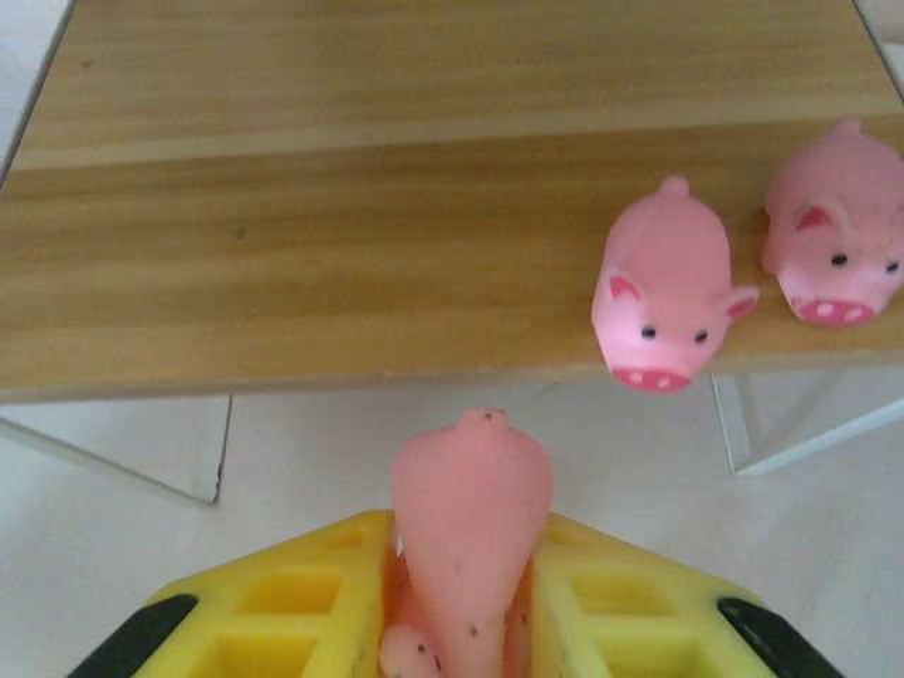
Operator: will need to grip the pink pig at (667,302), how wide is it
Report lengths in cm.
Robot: 3.9 centimeters
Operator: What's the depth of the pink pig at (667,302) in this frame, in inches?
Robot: 4.9 inches
